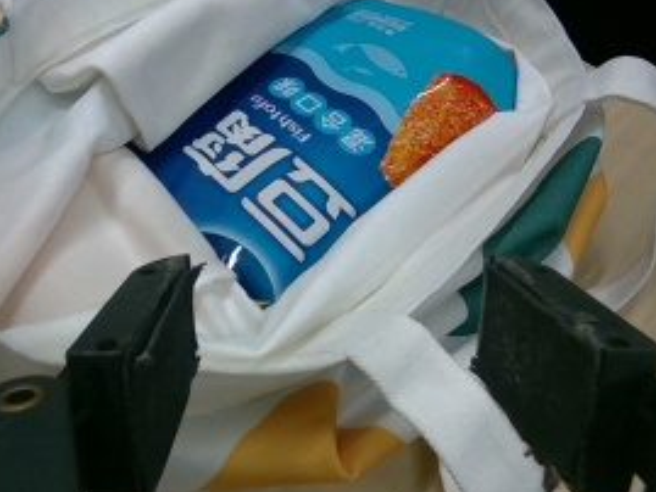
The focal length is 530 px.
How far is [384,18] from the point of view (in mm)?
294

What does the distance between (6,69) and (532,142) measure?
0.223m

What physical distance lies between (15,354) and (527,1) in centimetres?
30.4

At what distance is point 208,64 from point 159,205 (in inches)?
2.79

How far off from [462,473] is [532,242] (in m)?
0.107

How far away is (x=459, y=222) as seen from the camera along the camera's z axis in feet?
0.714

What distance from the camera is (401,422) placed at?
18.0 cm

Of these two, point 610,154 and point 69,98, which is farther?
point 610,154

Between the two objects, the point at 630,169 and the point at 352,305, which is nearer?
the point at 352,305

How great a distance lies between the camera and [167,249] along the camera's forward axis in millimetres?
197

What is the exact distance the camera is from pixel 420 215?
8.21 inches

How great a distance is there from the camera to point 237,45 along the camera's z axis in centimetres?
24.1

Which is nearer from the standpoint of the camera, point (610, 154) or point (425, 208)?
point (425, 208)

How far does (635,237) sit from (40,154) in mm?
354

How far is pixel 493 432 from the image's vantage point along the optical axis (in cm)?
14.4

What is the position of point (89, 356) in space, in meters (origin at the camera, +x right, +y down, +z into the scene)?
(-0.031, 0.014, 0.066)

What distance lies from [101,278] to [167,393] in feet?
0.384

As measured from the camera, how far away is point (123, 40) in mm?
201

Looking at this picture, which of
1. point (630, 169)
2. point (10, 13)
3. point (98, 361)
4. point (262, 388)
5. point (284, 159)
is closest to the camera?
point (98, 361)

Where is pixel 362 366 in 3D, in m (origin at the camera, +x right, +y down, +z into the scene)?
(0.009, 0.033, 0.145)

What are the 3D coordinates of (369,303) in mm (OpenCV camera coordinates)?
(14, 20, 185)

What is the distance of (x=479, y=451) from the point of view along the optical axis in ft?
0.462

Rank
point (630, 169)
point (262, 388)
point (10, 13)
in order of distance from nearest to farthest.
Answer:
1. point (262, 388)
2. point (10, 13)
3. point (630, 169)
